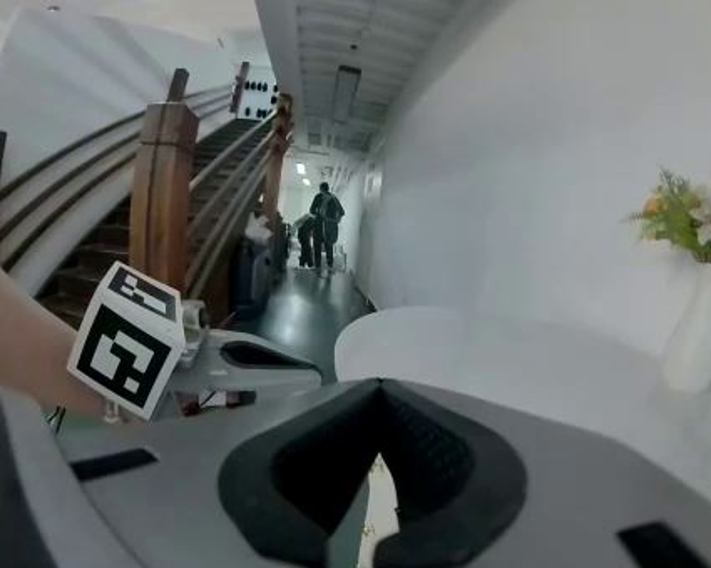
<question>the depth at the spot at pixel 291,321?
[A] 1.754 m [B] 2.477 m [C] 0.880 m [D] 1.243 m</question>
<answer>[B]</answer>
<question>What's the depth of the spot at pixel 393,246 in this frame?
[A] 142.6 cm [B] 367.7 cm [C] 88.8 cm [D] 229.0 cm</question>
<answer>[D]</answer>
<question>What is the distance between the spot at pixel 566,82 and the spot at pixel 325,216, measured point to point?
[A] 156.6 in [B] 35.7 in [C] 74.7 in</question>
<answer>[A]</answer>
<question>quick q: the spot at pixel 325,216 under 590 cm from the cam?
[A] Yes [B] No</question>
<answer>[A]</answer>
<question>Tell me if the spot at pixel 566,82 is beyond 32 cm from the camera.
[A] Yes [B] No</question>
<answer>[A]</answer>
